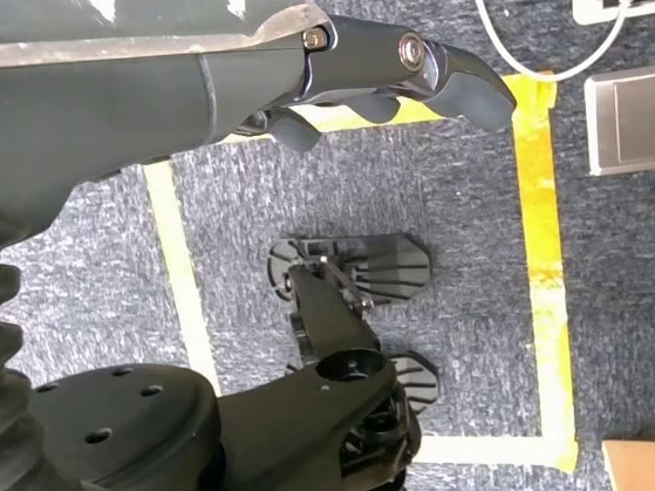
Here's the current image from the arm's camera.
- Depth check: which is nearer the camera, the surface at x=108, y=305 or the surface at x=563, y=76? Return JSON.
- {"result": "surface at x=563, y=76"}
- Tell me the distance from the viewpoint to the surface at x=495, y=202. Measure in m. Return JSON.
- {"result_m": 0.64}
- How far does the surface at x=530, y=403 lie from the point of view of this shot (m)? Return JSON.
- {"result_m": 0.70}
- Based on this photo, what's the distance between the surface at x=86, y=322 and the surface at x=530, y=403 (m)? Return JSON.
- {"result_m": 0.76}
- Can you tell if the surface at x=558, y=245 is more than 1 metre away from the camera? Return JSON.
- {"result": false}
